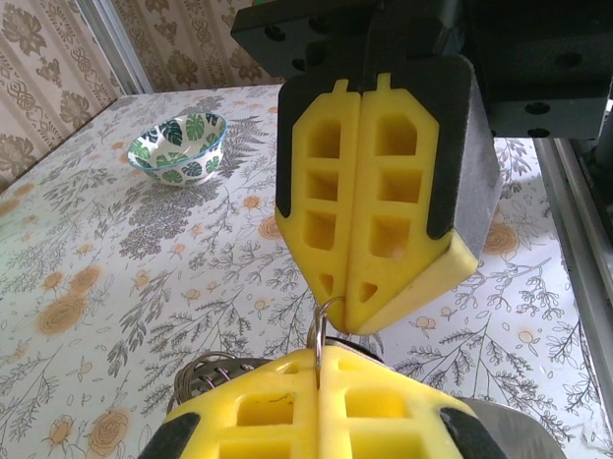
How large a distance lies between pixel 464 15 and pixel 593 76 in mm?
40

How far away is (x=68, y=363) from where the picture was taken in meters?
0.32

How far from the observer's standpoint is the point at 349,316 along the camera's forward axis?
9.9 centimetres

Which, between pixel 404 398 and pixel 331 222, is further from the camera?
pixel 331 222

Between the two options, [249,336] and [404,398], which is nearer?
[404,398]

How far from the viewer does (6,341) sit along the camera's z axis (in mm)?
350

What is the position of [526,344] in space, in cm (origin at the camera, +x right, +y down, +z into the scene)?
(15.1, 7.9, 25.9)

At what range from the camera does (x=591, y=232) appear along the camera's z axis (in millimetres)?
316

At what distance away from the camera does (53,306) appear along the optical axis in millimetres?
371

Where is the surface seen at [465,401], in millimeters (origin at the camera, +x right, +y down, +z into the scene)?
(100, 108, 237)

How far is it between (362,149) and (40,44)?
0.75m

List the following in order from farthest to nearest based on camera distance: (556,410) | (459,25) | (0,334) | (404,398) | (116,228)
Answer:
(116,228) > (0,334) > (556,410) > (459,25) > (404,398)

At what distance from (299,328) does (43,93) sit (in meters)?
0.62

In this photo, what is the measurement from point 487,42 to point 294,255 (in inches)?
2.99

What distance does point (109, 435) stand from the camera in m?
0.27

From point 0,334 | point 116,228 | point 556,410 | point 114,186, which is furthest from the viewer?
point 114,186

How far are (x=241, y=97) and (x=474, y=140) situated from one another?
2.026ft

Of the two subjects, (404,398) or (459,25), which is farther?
(459,25)

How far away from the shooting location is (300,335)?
0.30 metres

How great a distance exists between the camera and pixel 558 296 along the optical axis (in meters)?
0.28

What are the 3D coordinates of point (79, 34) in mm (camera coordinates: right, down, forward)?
(-409, -350, 686)

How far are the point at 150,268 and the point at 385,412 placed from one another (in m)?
0.35

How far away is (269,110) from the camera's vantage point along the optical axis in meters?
0.59
